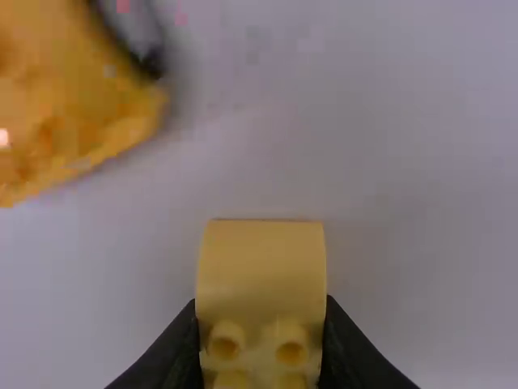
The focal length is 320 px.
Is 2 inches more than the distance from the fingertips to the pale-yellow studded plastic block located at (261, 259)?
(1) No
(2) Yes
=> (2)
